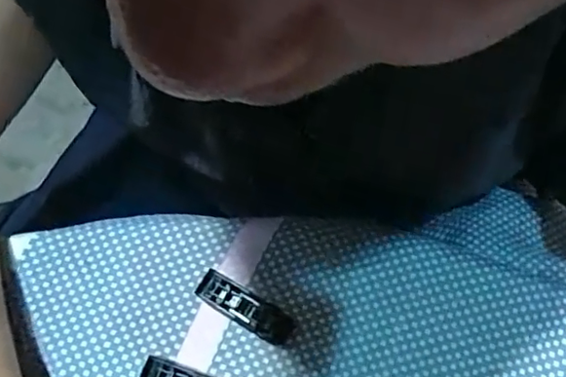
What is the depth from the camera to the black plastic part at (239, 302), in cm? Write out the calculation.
Edges: (201, 279), (290, 336)
Physical size parallel to the image plane ≈ 5.7 cm
Size in the image = √((290 - 201)² + (336 - 279)²) = 106 px
Focal length ≈ 560 px
Distance = focal length · physical size / size in the image = 560 · 5.7 / 106 = 30.1 cm
